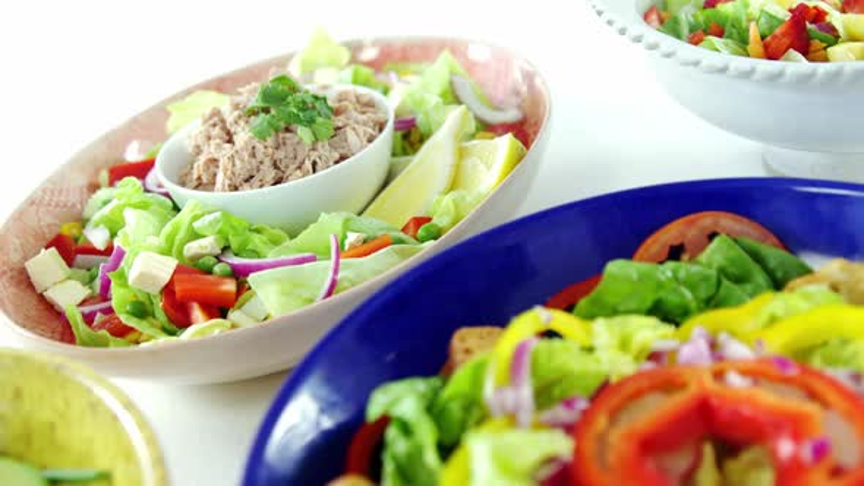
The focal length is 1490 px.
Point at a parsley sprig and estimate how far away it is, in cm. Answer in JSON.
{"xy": [290, 111], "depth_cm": 77.8}
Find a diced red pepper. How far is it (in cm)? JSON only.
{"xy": [205, 289], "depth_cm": 71.3}
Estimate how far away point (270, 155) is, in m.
0.781
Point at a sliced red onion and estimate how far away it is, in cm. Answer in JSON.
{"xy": [262, 262], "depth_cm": 72.5}
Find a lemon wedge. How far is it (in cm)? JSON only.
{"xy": [425, 173], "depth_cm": 79.4}
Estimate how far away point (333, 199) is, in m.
0.782
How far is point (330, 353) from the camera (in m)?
0.561
